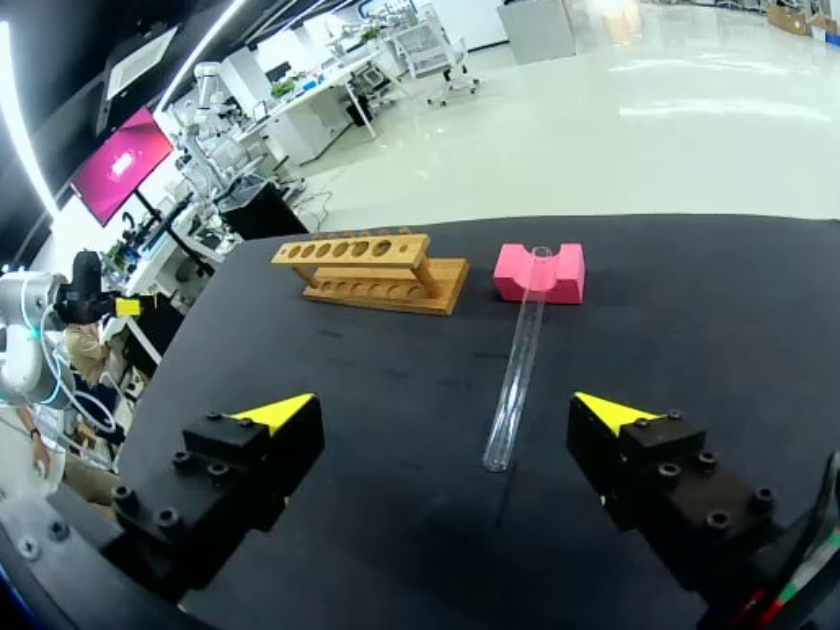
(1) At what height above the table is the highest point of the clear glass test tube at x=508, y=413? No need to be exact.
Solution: 2 centimeters.
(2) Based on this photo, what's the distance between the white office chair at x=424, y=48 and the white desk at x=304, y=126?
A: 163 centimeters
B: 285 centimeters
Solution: A: 163 centimeters
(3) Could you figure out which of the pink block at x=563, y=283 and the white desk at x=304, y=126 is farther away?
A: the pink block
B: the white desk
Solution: B: the white desk
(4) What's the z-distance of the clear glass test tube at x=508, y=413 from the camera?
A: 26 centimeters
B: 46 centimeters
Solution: A: 26 centimeters
